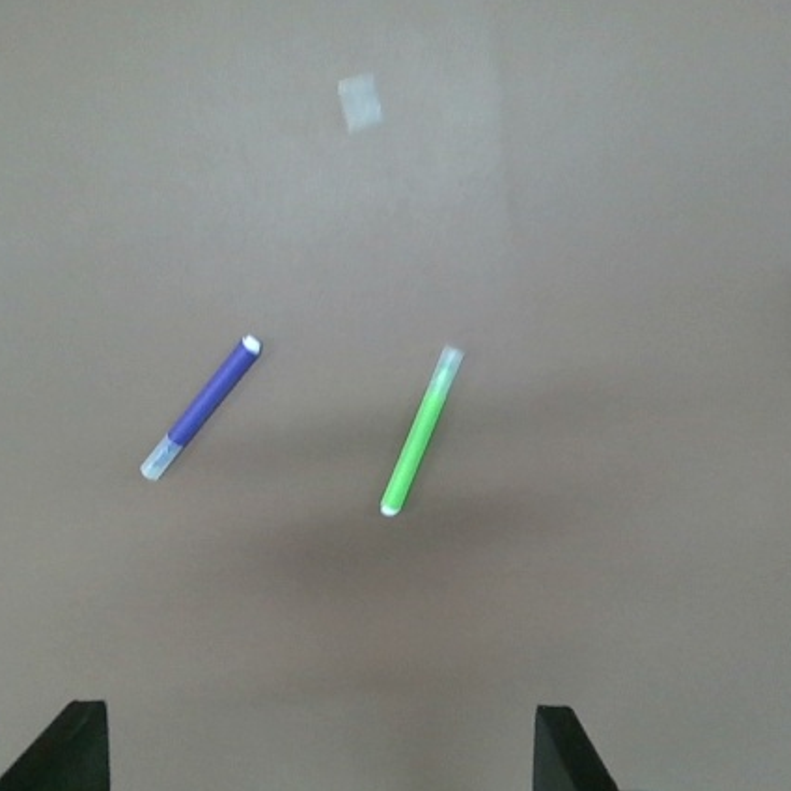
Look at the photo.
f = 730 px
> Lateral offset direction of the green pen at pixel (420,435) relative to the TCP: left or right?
It's right for the green pen at pixel (420,435).
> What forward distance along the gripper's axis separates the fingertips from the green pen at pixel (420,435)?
That'd be 37.0 centimetres.
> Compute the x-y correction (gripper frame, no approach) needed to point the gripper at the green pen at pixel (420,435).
Shift 4.7 centimetres to the right and 3.9 centimetres up.
